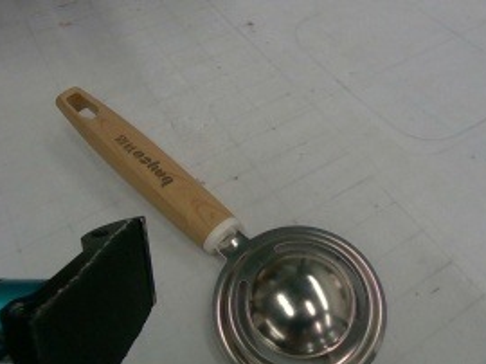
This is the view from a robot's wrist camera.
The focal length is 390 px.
Please check if the ladle handle's width goes beyond 4 cm.

nope

In this picture, how far from the camera is the ladle handle, in cm?

18.3

